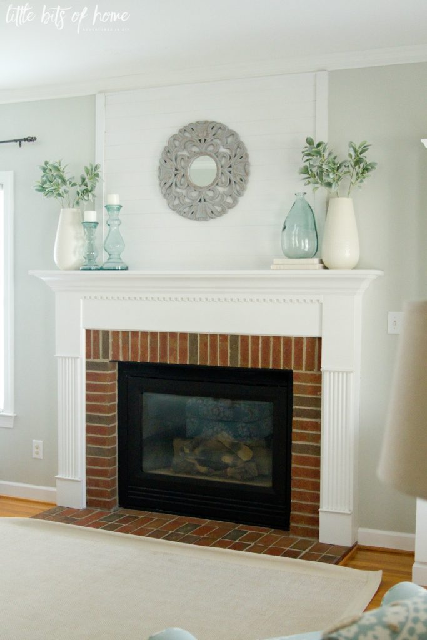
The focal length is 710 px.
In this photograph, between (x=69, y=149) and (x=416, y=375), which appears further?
(x=69, y=149)

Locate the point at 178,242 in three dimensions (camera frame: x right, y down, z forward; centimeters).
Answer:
(-19, -43, 397)

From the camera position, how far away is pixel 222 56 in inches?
142

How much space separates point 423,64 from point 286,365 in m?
1.62

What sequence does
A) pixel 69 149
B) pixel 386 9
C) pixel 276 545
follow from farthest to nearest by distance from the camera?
pixel 69 149, pixel 276 545, pixel 386 9

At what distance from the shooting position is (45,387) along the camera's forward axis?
4.40 m

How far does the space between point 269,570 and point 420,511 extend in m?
0.74

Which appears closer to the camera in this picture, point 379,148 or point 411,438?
point 411,438

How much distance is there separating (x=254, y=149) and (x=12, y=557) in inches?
94.8

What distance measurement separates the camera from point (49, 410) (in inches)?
173

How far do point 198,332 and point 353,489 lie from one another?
3.74 ft

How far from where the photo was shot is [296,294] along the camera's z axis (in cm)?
360

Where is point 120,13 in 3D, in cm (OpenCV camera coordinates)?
(-39, -129, 299)

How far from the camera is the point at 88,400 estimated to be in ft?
13.6

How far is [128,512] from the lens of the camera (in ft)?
13.4

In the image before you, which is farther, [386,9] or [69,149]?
[69,149]

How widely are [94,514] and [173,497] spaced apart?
464 millimetres

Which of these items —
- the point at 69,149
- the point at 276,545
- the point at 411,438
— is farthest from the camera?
the point at 69,149

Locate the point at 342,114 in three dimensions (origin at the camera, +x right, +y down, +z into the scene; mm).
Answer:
(653, -1042, 3615)

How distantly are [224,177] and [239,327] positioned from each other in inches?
32.1

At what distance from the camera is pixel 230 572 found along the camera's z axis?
326 cm

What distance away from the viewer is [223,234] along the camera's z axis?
3.86m

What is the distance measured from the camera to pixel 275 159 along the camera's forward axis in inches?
147
